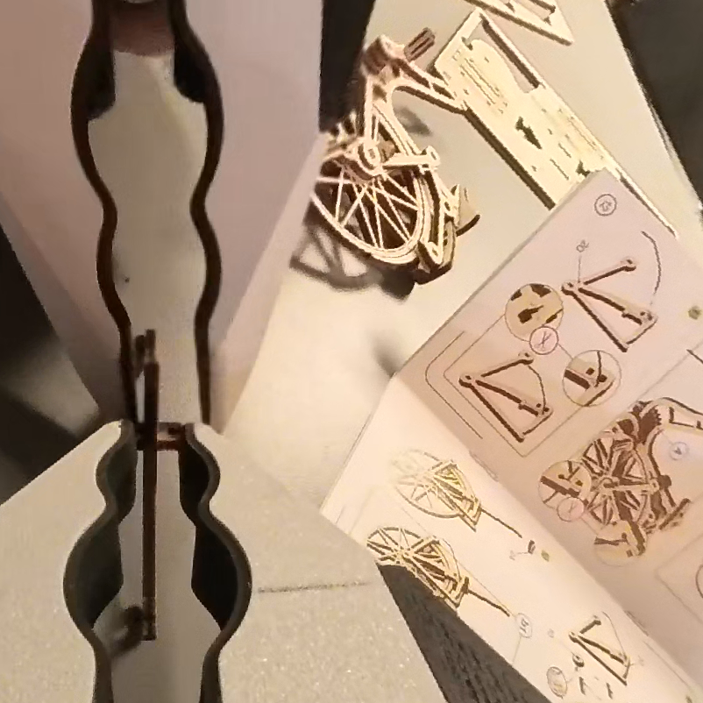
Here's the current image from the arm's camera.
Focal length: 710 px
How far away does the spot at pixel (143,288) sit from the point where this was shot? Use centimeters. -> That's 18.9 centimeters.
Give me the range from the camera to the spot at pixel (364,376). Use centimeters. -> Somewhere near 23.4 centimeters.
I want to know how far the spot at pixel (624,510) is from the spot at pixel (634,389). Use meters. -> Roughly 0.040 meters in a straight line.
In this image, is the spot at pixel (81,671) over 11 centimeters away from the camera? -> no
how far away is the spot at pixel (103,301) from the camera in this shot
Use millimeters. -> 138 millimeters.
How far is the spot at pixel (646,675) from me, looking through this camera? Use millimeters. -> It's roughly 255 millimeters from the lens.
